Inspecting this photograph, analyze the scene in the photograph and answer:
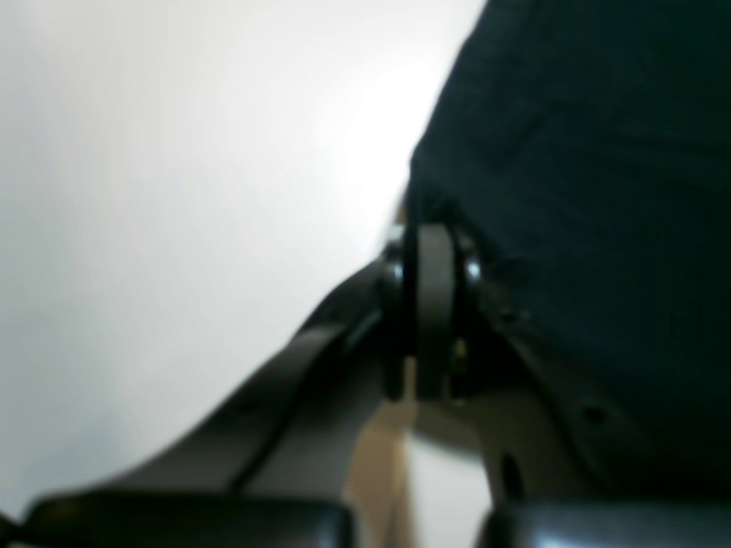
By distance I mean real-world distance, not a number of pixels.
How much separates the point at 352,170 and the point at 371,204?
0.016m

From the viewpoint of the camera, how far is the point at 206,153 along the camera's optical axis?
167 millimetres

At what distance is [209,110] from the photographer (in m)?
0.172

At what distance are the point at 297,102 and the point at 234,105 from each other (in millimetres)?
24

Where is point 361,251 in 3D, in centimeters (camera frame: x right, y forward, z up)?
(-0.1, 15.6, 0.8)

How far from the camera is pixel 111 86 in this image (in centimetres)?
17.6

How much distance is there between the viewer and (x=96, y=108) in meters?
0.173

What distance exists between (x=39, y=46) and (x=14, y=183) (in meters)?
0.061

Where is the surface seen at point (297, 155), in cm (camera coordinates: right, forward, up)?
(-2.6, 16.7, 4.6)

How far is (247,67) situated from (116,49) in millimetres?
52

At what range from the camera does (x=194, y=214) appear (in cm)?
16.0

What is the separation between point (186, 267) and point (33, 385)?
0.058 meters

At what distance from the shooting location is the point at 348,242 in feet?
0.515

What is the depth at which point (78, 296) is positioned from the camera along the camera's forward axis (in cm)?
15.2

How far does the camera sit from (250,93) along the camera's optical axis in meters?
0.175

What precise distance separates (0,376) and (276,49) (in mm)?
153

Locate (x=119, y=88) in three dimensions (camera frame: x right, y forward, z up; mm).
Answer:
(-95, 175, 73)

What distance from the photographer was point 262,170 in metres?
0.165
